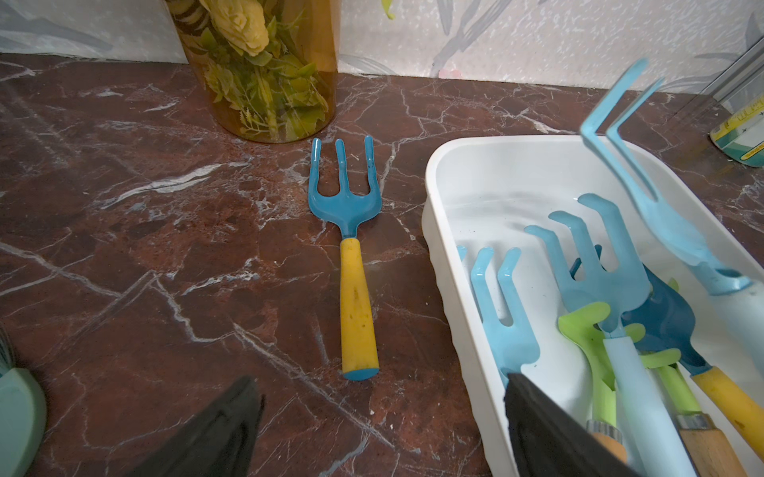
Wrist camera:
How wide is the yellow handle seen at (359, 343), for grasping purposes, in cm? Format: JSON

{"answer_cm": 2.2}

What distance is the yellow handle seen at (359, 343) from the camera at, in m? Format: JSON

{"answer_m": 0.183}

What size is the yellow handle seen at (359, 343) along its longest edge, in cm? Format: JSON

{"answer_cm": 10.1}

